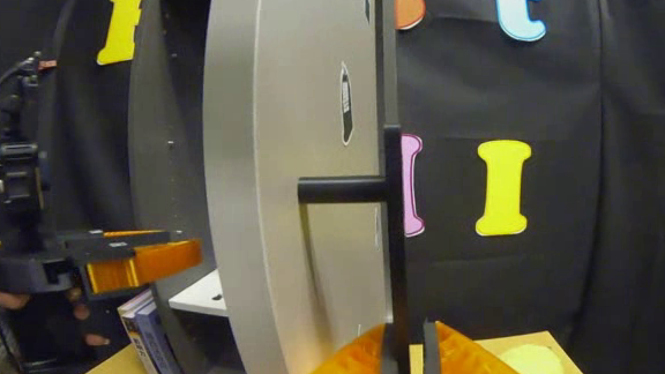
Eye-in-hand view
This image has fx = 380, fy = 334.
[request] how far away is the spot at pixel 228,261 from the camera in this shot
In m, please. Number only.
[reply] 0.108
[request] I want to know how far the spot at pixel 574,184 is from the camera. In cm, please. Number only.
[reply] 88.6
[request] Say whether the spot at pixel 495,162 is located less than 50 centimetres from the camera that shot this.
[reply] No
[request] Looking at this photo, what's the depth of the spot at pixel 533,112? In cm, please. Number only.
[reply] 88.1
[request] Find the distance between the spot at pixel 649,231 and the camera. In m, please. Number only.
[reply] 0.703
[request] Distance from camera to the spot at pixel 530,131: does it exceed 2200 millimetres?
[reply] No
